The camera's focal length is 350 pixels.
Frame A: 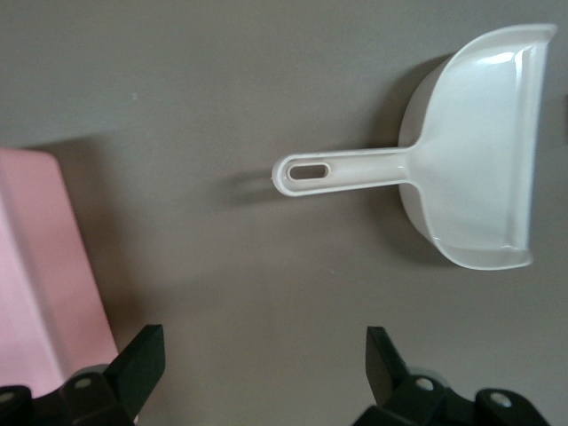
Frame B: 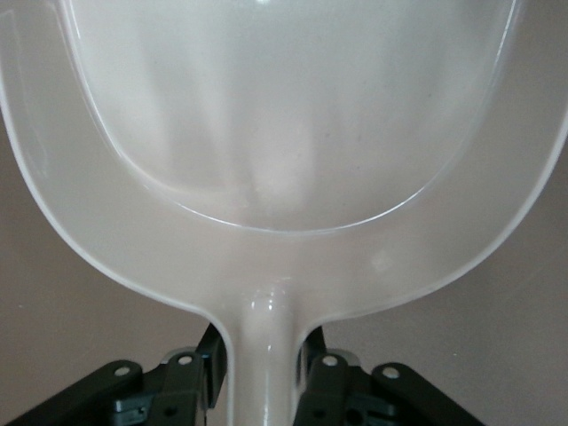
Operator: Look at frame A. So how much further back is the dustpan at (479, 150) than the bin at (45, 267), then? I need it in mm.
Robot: Estimated 94 mm.
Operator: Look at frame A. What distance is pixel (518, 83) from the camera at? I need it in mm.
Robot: I'd say 339 mm.
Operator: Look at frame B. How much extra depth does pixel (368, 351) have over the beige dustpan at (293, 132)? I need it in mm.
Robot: Roughly 44 mm.
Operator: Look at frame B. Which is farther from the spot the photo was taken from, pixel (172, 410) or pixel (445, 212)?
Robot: Pixel (445, 212), it's more distant.
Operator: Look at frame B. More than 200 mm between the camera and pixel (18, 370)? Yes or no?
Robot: Yes
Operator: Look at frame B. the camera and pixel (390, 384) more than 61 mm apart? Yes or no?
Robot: Yes
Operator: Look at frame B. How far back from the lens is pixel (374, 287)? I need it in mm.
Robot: It's roughly 138 mm from the lens.
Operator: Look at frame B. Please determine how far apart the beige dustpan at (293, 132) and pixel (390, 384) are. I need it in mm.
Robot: Somewhere around 118 mm.
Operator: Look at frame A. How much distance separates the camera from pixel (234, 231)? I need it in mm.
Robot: Depth: 346 mm.
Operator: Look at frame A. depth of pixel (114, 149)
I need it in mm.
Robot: Around 318 mm.
